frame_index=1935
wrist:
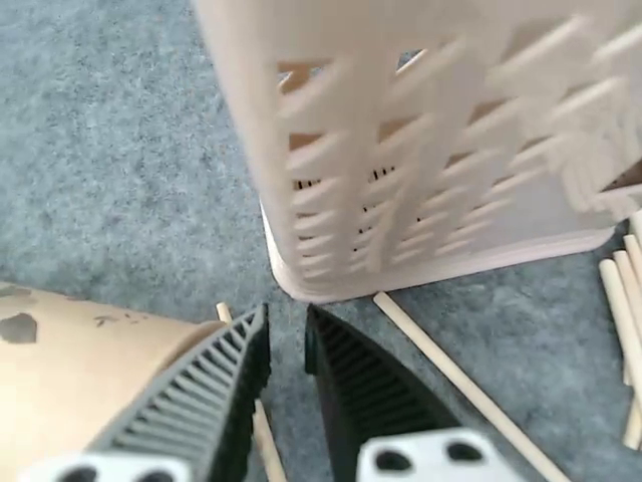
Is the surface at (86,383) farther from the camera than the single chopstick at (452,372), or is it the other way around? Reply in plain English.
The farther one is the single chopstick at (452,372).

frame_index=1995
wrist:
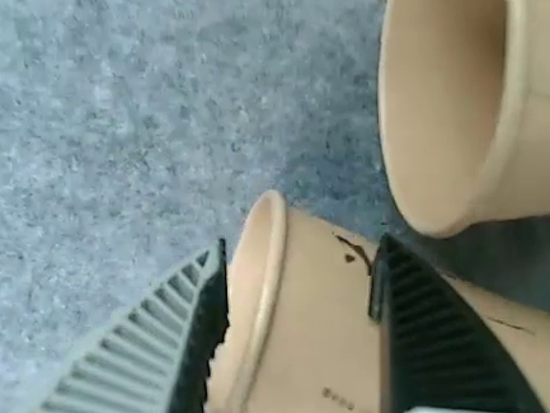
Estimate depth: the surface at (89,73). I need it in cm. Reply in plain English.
Approximately 16.5cm.

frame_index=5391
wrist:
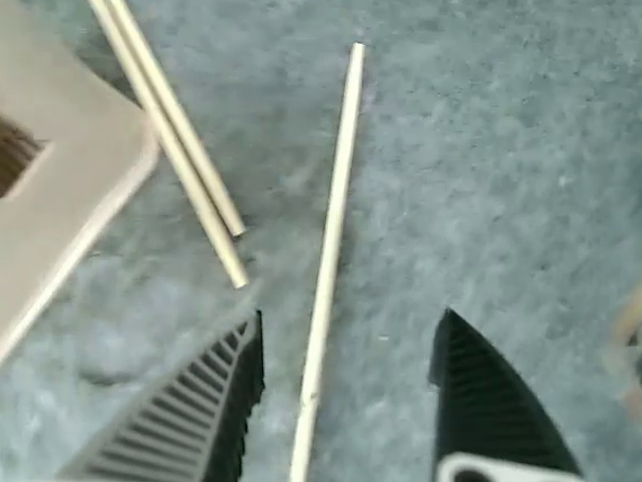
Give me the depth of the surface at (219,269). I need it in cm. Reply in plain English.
Around 20.0cm.

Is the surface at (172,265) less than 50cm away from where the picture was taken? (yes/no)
Yes.

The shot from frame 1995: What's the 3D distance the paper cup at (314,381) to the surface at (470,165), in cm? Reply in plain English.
approx 6.0cm

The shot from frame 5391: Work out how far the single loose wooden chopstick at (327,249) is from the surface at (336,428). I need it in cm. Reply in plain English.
It comes to 6.7cm.

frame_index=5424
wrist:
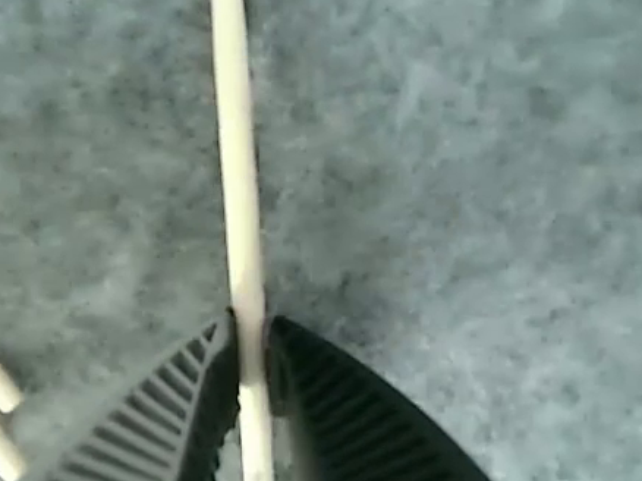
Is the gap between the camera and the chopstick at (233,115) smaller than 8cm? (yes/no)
No.

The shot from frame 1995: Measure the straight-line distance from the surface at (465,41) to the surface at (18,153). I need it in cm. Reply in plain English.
Straight line: 12.9cm.

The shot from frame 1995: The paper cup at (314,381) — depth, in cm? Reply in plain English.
I'd estimate 12.0cm.

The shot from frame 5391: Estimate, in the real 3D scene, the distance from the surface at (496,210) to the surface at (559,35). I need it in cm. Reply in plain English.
Around 7.2cm, point to point.

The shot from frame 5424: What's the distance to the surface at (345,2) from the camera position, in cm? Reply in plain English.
The surface at (345,2) sits about 10.8cm away.

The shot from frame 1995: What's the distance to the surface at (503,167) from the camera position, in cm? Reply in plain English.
It's 9.5cm away.

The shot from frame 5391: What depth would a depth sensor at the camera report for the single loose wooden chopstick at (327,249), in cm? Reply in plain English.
About 19.5cm from the camera.

